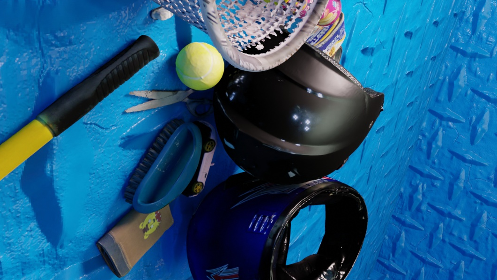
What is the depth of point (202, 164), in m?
0.65
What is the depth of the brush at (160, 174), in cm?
60.6
